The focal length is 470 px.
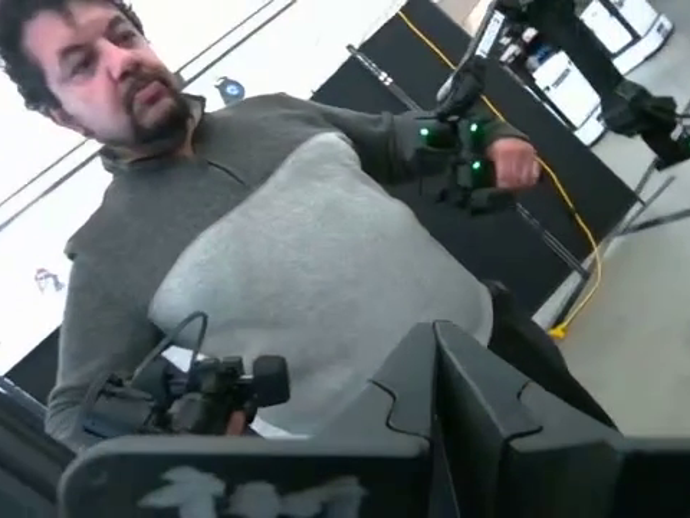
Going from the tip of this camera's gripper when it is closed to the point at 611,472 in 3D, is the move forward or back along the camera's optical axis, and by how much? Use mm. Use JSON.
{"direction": "back", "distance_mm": 74}

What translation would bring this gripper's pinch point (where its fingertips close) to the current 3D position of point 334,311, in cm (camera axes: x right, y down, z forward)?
(-3.2, 4.8, 49.1)

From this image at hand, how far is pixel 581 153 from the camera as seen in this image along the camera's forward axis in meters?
2.50

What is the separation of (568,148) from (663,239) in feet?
2.35

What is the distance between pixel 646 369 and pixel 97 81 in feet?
5.99

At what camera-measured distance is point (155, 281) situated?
0.59 meters

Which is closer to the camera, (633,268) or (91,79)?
(91,79)

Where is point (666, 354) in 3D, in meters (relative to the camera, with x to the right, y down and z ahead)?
(1.157, 0.345, 1.561)

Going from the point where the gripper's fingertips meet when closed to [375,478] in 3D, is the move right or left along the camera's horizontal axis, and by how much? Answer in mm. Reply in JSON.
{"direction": "left", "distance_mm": 18}

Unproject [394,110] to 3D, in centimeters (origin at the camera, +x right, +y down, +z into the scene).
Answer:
(25.8, -75.8, 235.4)

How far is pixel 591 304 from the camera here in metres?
2.19

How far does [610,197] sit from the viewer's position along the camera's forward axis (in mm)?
2492

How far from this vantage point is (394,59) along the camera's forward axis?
2336 millimetres

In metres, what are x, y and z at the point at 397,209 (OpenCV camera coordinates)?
(0.080, -0.074, 0.687)

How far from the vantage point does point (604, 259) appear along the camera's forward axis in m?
2.40

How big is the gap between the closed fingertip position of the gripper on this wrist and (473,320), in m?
0.61

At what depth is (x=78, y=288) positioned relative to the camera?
1.989 ft

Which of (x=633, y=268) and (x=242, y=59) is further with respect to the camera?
(x=242, y=59)

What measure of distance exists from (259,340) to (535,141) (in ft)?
7.67

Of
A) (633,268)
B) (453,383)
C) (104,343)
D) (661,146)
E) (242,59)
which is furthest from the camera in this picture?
(242,59)

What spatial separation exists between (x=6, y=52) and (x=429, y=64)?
2.07 m

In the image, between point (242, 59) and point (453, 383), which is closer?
point (453, 383)

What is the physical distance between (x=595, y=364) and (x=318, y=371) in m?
1.67

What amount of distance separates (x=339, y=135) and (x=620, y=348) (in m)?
1.65

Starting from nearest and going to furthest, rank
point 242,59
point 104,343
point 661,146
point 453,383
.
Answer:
point 453,383 → point 104,343 → point 661,146 → point 242,59

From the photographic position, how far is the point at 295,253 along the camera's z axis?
597 mm

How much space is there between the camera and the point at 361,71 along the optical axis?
2348mm
